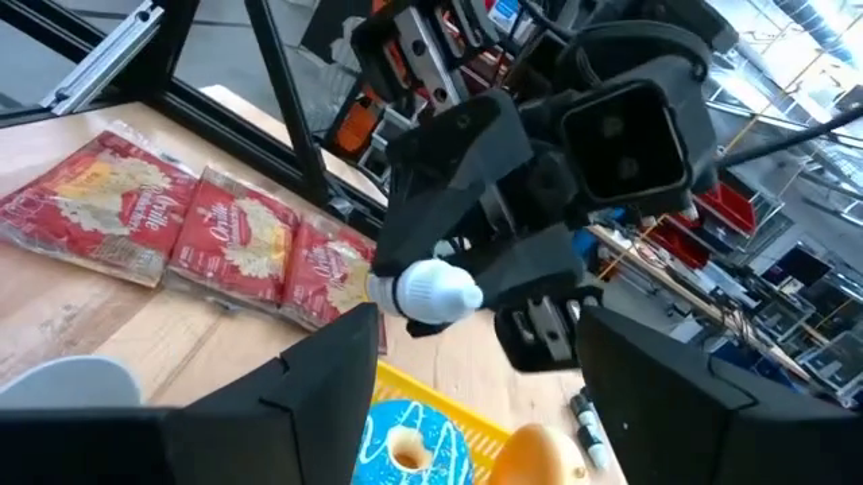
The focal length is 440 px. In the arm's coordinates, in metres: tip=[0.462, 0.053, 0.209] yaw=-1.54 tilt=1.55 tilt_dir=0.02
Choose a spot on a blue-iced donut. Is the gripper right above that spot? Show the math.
Blue-iced donut: at (394, 416)
Where the gripper would land: (475, 318)
Error right in the image ≈ 0.047 m (measured parallel to the ground, though from here the point appears left of the landing spot)
Error up in the image ≈ 0.119 m (measured parallel to the ground, though from here the point appears below the landing spot)
Image right, in the arm's axes = (cos(yaw), sin(yaw)) = (cos(-1.54), sin(-1.54)) = (0.031, -1.000)
Image up, in the arm's axes = (-sin(yaw), cos(yaw)) = (1.000, 0.031)
Move = error right × image right + error up × image up = 0.047 × (0.031, -1.000) + 0.119 × (1.000, 0.031) = (0.120, -0.043) m
New position = tip + move = (0.462, 0.053) + (0.120, -0.043) = (0.582, 0.010) m
Distance to move = √(0.120² + (-0.043)²) = 0.127 m
Lined up (within 0.02 m)? 0.127 ≥ 0.02, so no
